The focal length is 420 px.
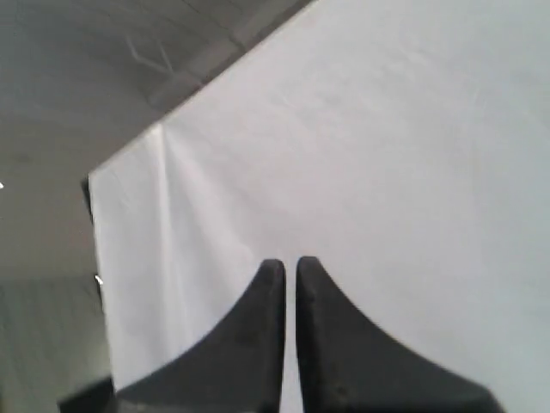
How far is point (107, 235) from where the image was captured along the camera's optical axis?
68.5cm

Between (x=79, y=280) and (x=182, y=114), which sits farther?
(x=79, y=280)

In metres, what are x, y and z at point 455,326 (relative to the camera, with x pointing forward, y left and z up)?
(0.463, -0.197, -0.148)

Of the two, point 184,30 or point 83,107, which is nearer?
point 184,30

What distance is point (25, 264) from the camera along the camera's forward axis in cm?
262.0

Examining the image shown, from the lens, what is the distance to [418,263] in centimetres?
47.6

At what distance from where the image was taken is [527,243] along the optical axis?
16.84 inches

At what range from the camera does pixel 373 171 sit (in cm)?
49.3

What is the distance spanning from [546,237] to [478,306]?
0.321 feet

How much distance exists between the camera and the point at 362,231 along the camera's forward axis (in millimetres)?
503

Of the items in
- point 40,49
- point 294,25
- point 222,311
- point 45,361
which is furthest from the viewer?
point 45,361

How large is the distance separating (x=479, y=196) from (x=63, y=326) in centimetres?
266.8

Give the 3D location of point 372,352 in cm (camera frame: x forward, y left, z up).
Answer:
(6.9, -1.6, -2.6)

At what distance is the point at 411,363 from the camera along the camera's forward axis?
0.065m

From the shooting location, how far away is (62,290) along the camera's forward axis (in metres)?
2.634

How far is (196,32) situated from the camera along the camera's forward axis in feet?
5.299

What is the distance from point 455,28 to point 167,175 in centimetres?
41.9

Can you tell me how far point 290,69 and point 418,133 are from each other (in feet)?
0.584

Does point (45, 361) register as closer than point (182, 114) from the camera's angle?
No

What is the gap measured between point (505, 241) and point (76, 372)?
8.595ft

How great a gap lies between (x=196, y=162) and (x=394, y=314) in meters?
0.331

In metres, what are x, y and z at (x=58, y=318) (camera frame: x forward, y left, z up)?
(2.535, 1.280, -0.761)

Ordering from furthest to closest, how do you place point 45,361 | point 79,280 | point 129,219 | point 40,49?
1. point 79,280
2. point 45,361
3. point 40,49
4. point 129,219
